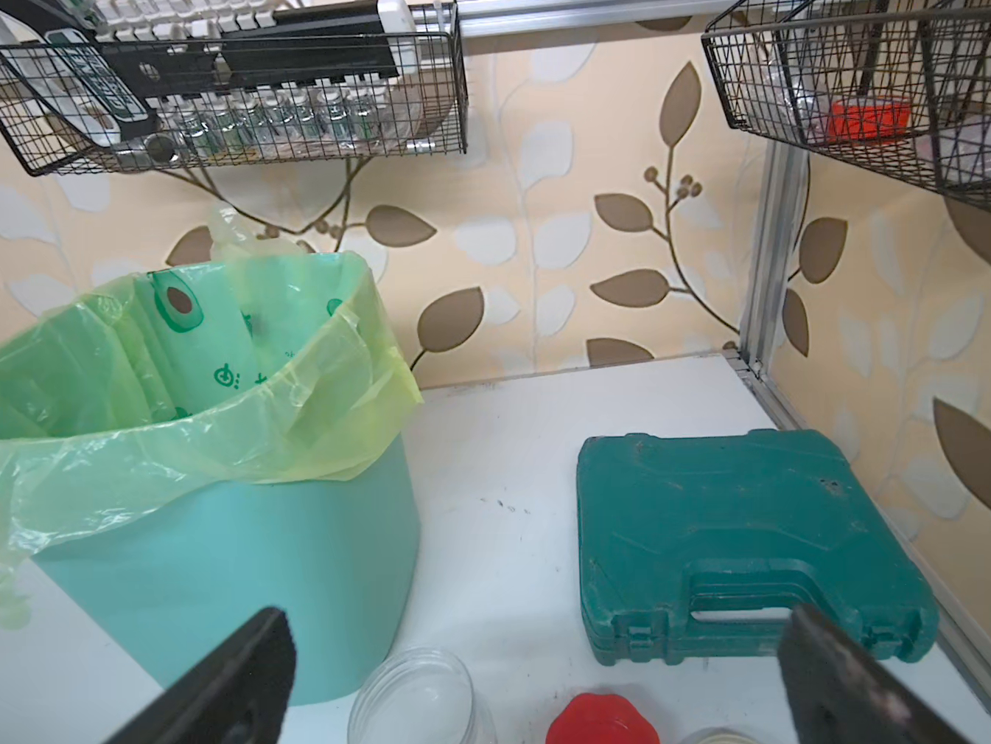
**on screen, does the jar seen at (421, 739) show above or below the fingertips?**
below

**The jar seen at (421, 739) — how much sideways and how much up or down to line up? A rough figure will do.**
5 centimeters to the left, 18 centimeters down

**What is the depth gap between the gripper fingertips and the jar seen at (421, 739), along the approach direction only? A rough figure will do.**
around 8 centimeters

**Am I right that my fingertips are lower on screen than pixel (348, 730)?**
no

